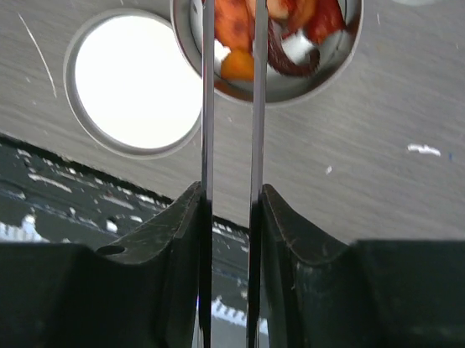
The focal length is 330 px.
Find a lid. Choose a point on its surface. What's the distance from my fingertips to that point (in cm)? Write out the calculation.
Where the fingertips would meet: at (231, 190), depth ≈ 14.9 cm
Lid: at (133, 90), depth ≈ 32.0 cm
Ahead = object depth − fingertip depth = 32.0 − 14.9 = 17.1 cm
Right of the fingertips ≈ -9.8 cm
Down from the fingertips ≈ -7.7 cm
Distance = √(ahead² + right² + down²) = √(17.1² + (-9.8)² + (-7.7)²) = 21.2 cm
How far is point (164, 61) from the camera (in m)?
0.31
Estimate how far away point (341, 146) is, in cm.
32.1
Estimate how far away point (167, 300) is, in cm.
6.5
